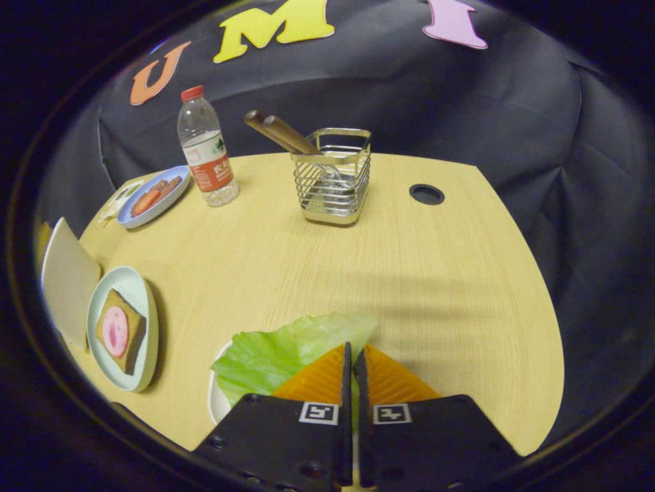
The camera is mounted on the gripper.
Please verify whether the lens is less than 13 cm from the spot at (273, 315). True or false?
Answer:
false
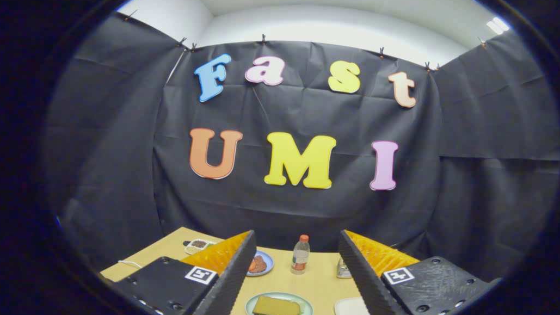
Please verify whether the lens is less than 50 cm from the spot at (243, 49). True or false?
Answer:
false
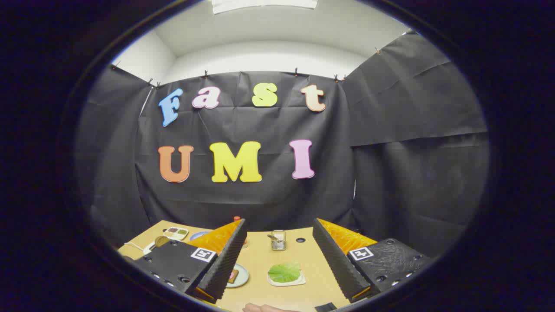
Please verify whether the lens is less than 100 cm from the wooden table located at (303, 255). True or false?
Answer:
true
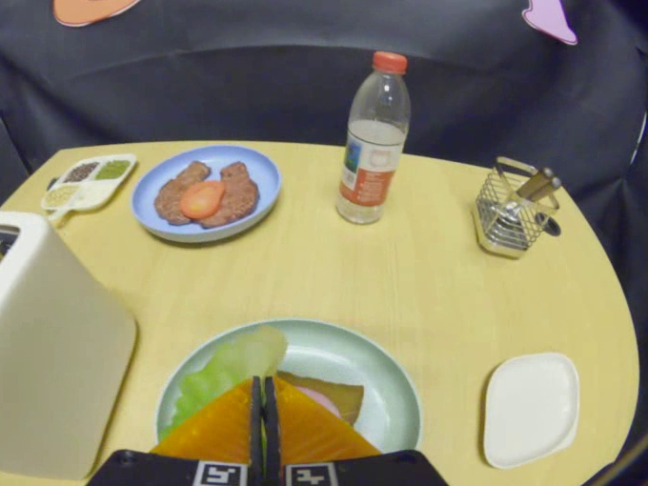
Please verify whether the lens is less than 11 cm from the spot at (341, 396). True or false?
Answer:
false
